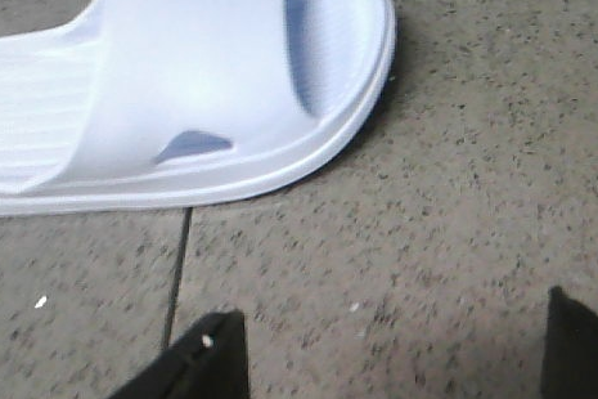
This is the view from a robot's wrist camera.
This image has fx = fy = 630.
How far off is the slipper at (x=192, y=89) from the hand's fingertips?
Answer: 18 centimetres.
